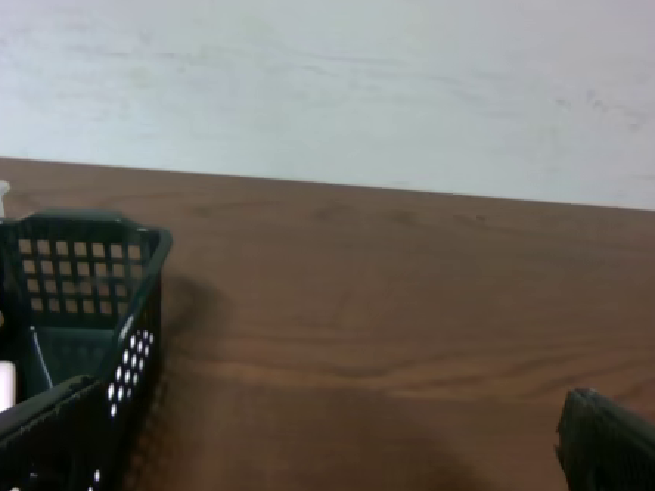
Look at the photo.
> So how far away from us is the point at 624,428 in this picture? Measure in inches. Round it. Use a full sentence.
The distance between the lens and the point at 624,428 is 3 in.
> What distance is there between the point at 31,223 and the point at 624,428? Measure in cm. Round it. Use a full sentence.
Taking depth into account, the point at 31,223 and the point at 624,428 are 34 cm apart.
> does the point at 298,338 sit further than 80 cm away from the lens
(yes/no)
No.
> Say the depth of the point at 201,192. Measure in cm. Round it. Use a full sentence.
From the viewpoint of this photo, the point at 201,192 is 57 cm away.
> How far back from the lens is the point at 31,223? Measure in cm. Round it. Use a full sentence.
The estimated depth of the point at 31,223 from the camera is 31 cm.
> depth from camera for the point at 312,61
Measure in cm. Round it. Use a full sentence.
The point at 312,61 has a depth from the camera of 53 cm.
